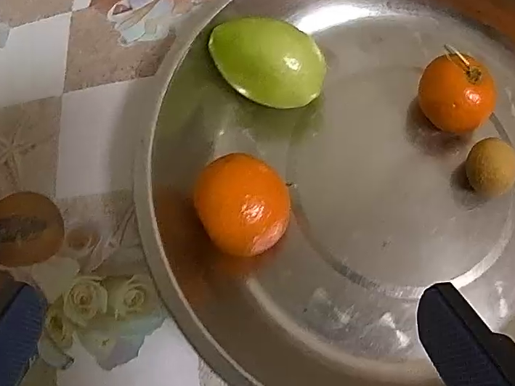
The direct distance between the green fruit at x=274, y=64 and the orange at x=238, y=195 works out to 6.0 cm.
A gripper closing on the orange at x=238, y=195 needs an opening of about 3.4 cm.
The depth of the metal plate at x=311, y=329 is 17.1 cm.
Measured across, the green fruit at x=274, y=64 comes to 5.2 cm.
